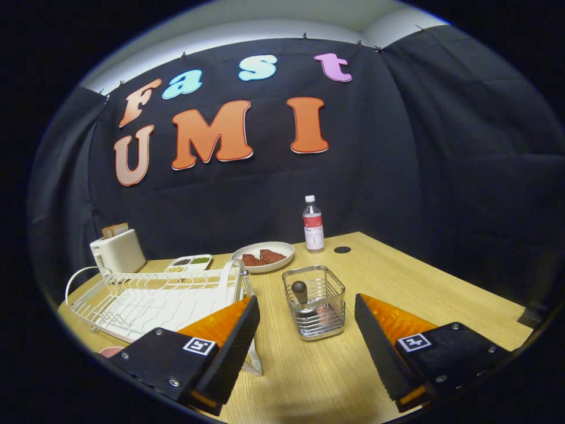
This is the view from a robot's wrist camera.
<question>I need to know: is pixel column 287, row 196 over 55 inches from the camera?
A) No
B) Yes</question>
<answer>A) No</answer>
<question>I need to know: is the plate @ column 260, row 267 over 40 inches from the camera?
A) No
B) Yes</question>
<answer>A) No</answer>
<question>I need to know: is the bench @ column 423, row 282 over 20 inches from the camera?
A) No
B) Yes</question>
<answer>A) No</answer>
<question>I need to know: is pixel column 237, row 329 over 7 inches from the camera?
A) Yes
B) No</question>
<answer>B) No</answer>
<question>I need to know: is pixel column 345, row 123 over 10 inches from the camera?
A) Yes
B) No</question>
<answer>A) Yes</answer>
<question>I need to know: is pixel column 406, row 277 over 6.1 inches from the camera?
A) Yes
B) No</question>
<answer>A) Yes</answer>
